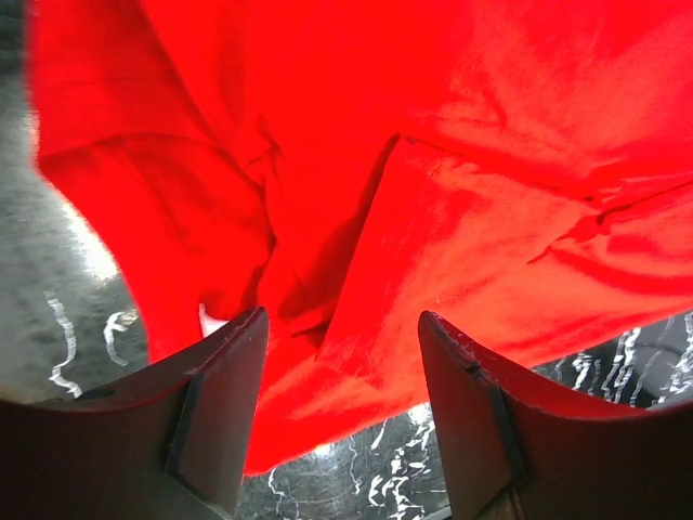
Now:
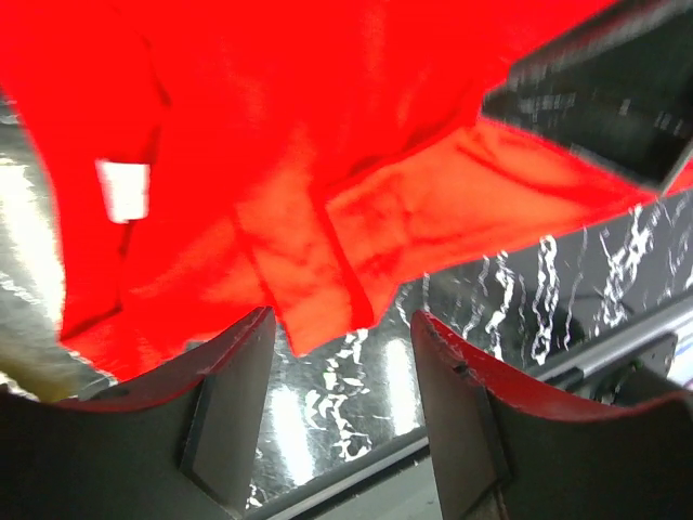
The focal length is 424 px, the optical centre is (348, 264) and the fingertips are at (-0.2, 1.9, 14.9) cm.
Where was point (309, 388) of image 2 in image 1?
[374, 474]
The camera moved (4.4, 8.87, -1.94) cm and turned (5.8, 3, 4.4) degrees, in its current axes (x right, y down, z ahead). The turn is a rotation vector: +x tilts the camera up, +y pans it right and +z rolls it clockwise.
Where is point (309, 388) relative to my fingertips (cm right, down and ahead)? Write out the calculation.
In image 1: (374, 474)
Lens distortion: small
Corrected for the turn = (374, 474) rotated by (-5.8, -3, -4.4) degrees = (371, 528)
Parallax in y = 528 - 388 = 140 px
Pixels from centre = 528 - 264 = 264 px
Depth = (focal length * move down - pixels from centre * move ahead) / parallax = (424 * 8.87 - 264 * (-1.94)) / 140 = (3760.88 - (-512.16)) / 140 = 4273.04 / 140 = 30.5 cm
Right of the camera = (x - centre x) * depth / focal length = (309 - 348) * 30.5 / 424 = -2.8 cm
Down from the camera = (y - centre y) * depth / focal length = (388 - 264) * 30.5 / 424 = 8.9 cm
Offset = (right, down, depth) - fingertips = (-2.8, 8.9, 30.5) - (-0.2, 1.9, 14.9) = (-2.6, 7.0, 15.6) cm
Between the fingers? no
